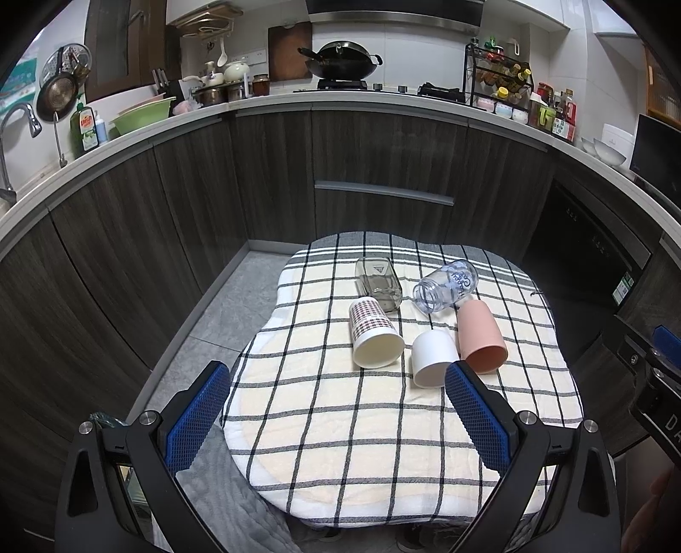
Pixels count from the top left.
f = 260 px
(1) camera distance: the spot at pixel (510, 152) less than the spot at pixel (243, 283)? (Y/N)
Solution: Y
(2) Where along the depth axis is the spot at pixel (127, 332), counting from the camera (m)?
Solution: 0.63
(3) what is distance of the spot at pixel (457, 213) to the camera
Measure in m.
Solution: 1.01
